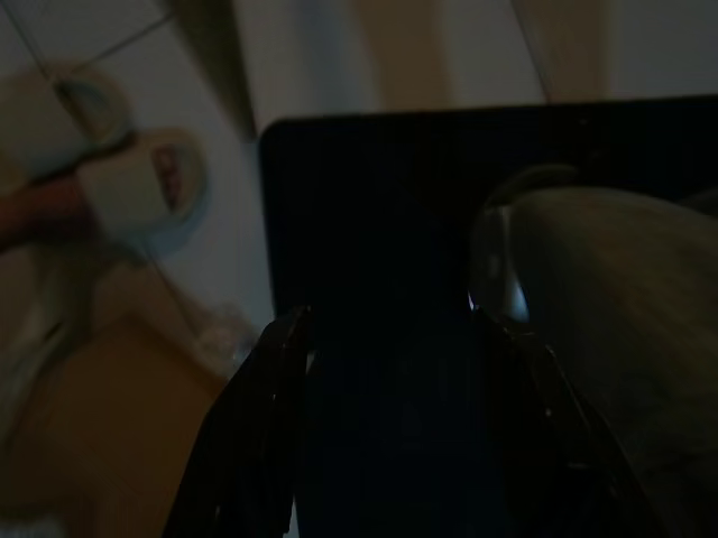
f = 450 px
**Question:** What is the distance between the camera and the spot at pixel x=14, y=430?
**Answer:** ~48.8 centimetres

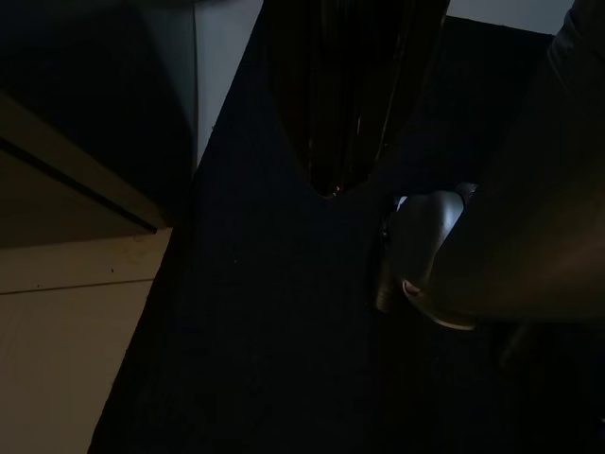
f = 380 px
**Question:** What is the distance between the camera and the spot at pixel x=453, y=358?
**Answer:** ~66.8 centimetres

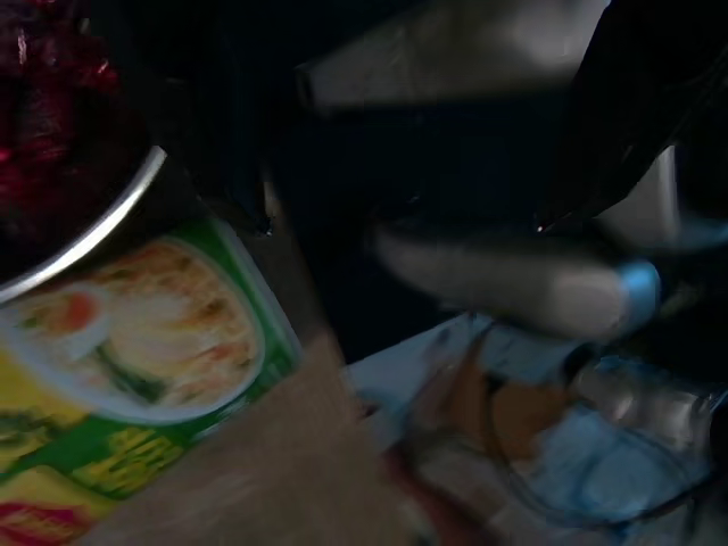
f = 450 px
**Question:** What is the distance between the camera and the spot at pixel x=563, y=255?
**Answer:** ~38.0 centimetres

